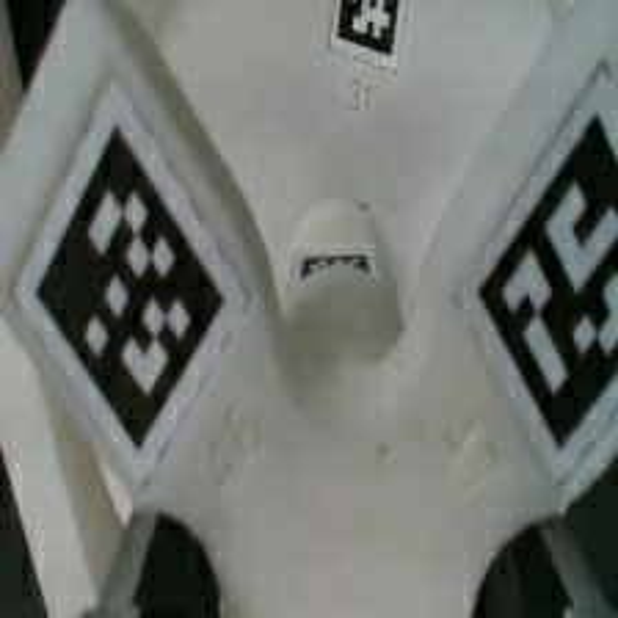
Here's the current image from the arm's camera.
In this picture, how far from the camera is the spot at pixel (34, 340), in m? Roughly 0.063 m.
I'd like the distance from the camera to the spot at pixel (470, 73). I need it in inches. The depth is 6.1 in.
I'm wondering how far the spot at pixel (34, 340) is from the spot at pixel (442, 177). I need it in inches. Approximately 5.4 in.
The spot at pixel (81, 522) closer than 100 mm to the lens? No.
